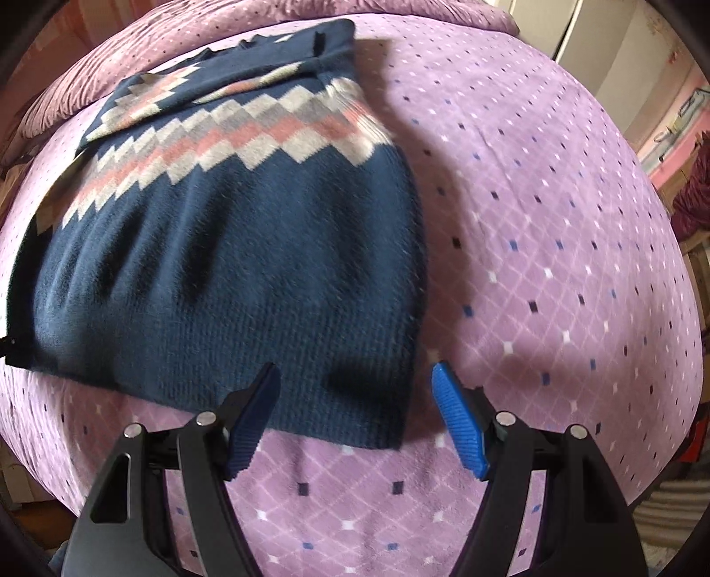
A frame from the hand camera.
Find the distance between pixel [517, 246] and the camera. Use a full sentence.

Along the camera's viewing axis, pixel [517, 246] is 7.1 inches out.

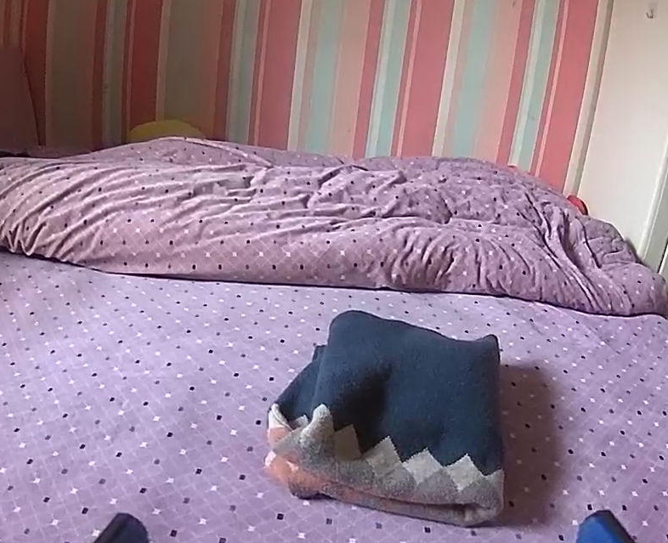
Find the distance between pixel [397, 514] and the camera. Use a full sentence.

Along the camera's viewing axis, pixel [397, 514] is 20.4 inches out.

